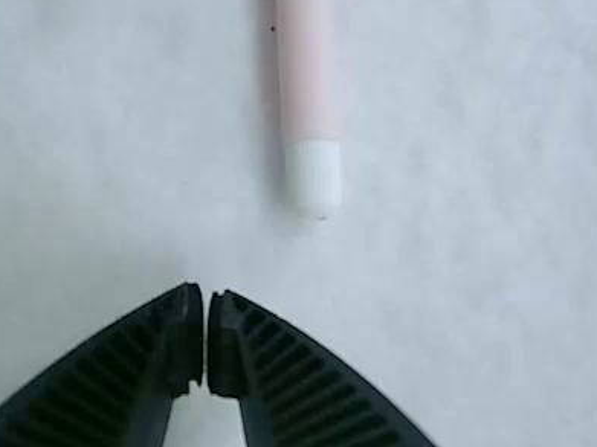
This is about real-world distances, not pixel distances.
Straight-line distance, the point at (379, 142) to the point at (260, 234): 37 millimetres.
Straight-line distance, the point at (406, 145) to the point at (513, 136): 26 millimetres.
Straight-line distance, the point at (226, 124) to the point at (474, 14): 68 millimetres.
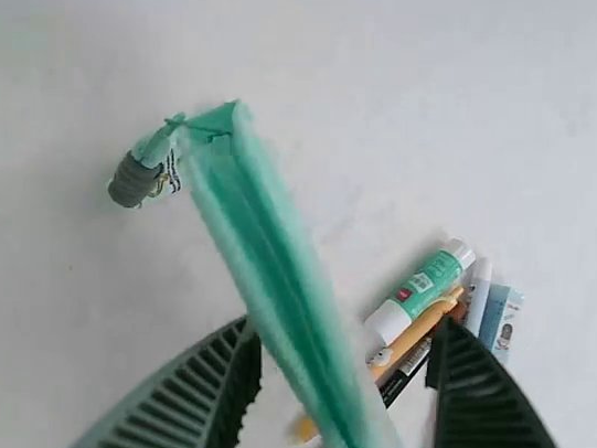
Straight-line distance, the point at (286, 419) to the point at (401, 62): 240 millimetres.
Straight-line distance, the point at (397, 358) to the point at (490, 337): 67 millimetres.
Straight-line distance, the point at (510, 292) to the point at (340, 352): 258 millimetres.
